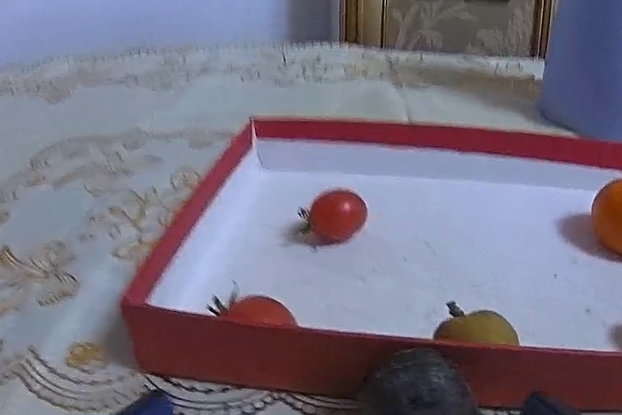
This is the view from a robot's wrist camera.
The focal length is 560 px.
What width must the gripper clear to close on the small red tomato @ (335, 216)? A rough figure will do. Reply in plain English.
It measures about 3 centimetres.
What depth does the camera see the small red tomato @ (335, 216) at? A rough figure will do. Reply in plain English.
The camera is 26 centimetres from the small red tomato @ (335, 216).
